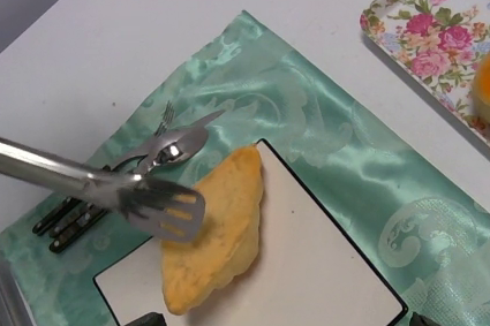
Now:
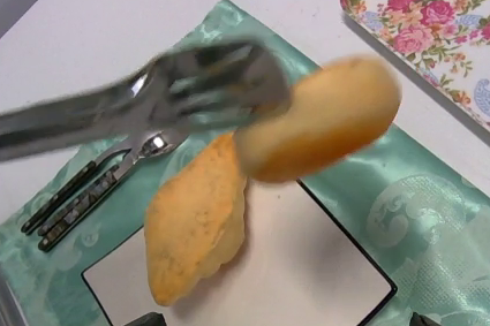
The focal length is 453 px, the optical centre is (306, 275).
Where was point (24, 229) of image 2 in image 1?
[36, 230]
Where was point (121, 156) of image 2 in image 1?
[136, 162]
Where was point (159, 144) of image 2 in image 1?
[174, 152]
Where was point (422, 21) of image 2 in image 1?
[440, 45]
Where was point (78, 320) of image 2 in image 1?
[88, 324]
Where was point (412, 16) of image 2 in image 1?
[430, 40]
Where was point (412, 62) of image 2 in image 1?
[428, 86]
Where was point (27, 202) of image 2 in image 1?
[39, 203]
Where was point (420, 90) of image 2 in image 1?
[436, 113]
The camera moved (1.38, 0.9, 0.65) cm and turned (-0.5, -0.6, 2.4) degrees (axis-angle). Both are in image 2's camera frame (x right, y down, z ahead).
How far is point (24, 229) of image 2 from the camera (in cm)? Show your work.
In image 1: (36, 230)
Lens distortion: small
With the camera's turn undone = (36, 230) rotated by (0.5, 0.6, -2.4) degrees = (40, 237)
Disparity in x = 40 - 24 = 16 px
Pixels from centre = 40 - 306 = -266 px
Depth = (focal length * move right - pixels from centre * move ahead) / disparity = (453 * 1.38 - (-266) * 0.65) / 16 = (625.14 - (-172.9)) / 16 = 798.04 / 16 = 49.9 cm
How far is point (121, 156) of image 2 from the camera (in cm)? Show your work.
In image 1: (136, 162)
Lens distortion: small
With the camera's turn undone = (136, 162) rotated by (0.5, 0.6, -2.4) degrees = (136, 165)
Disparity in x = 136 - 121 = 15 px
Pixels from centre = 136 - 306 = -170 px
Depth = (focal length * move right - pixels from centre * move ahead) / disparity = (453 * 1.38 - (-170) * 0.65) / 15 = (625.14 - (-110.5)) / 15 = 735.64 / 15 = 49.0 cm
